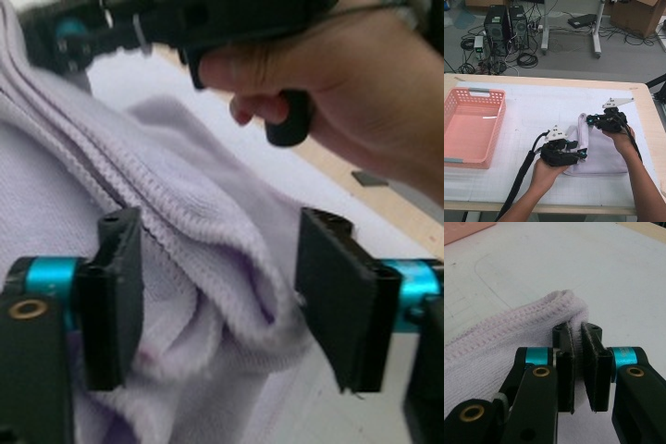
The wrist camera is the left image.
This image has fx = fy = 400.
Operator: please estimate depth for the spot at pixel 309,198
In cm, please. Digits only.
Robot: 33.0
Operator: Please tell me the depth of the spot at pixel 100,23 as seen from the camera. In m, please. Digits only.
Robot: 0.151
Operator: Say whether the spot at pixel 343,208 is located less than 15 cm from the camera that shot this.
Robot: no
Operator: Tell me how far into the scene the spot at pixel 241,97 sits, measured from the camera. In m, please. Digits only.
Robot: 0.206
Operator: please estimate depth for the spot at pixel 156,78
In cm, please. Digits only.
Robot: 36.7
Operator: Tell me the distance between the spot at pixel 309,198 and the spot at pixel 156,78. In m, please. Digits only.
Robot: 0.177
